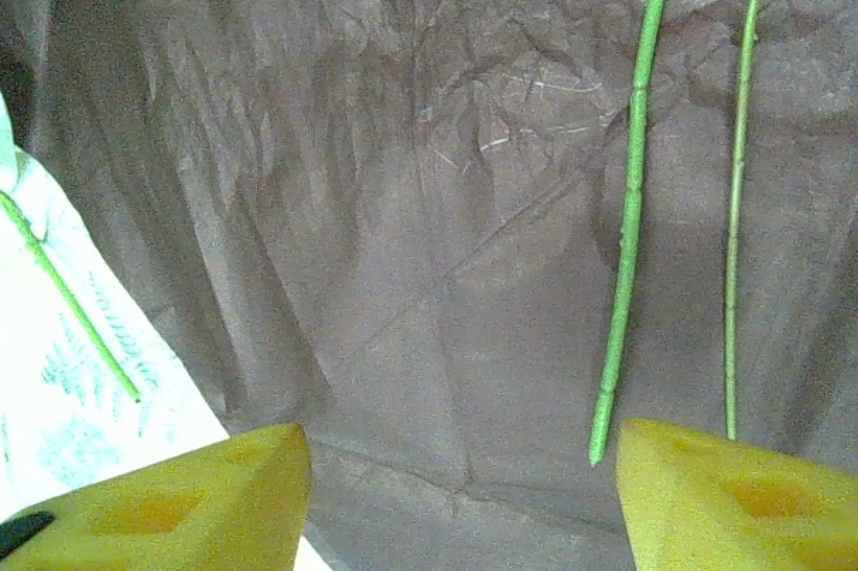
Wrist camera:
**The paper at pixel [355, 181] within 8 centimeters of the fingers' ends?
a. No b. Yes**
a

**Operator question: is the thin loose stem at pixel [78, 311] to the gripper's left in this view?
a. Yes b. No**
a

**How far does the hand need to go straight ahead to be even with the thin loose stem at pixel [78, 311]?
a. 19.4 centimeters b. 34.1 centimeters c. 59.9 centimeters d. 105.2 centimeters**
a

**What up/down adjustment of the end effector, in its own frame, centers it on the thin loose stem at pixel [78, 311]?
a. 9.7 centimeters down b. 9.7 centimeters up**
a

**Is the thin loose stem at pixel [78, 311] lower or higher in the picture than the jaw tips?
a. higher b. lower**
a

